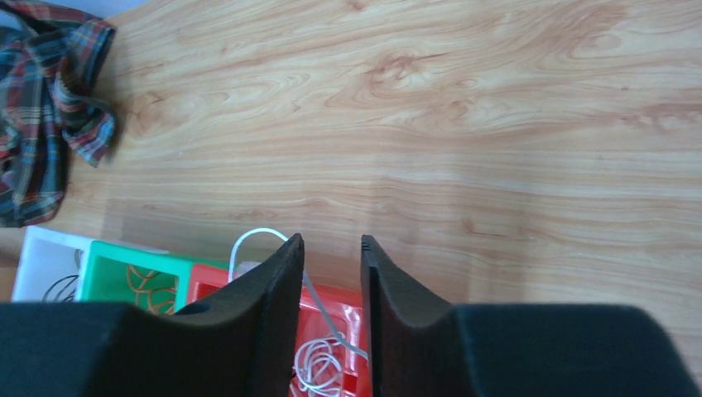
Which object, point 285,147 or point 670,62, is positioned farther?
point 285,147

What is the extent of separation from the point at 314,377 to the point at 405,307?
0.630 ft

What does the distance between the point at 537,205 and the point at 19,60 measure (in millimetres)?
684

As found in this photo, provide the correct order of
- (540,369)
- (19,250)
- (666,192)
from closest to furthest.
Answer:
1. (540,369)
2. (666,192)
3. (19,250)

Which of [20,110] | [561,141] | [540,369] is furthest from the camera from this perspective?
[20,110]

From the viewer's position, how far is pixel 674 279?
0.168m

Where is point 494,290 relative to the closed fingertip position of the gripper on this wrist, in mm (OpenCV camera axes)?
(91, 35, 56)

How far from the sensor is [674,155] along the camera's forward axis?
0.174 metres

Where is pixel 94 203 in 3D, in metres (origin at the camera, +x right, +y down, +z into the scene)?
(-0.312, 0.009, 0.436)

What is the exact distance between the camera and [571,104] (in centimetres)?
19.9

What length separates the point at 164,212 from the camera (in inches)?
14.38

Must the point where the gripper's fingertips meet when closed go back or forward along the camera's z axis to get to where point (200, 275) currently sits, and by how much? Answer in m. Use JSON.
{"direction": "forward", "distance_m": 0.061}

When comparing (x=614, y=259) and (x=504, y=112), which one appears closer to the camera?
(x=614, y=259)

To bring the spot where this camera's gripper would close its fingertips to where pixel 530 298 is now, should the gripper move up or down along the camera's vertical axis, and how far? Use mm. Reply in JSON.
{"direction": "down", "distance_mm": 37}

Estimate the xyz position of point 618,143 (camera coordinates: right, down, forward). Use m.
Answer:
(0.143, -0.028, 0.186)

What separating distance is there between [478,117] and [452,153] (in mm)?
27

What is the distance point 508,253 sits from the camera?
0.670 ft

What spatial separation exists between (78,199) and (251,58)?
316 millimetres

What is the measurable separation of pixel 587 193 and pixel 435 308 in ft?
0.539

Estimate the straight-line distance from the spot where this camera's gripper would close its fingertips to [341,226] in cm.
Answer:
11.1

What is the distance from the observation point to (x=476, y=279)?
21.0cm

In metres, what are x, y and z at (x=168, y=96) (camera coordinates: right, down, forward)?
(-0.198, -0.111, 0.392)

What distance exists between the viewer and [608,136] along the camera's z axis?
0.619ft

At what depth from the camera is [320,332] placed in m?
0.246

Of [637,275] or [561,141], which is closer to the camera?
[637,275]

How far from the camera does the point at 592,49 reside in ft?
0.651

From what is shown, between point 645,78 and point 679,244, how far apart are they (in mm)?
86
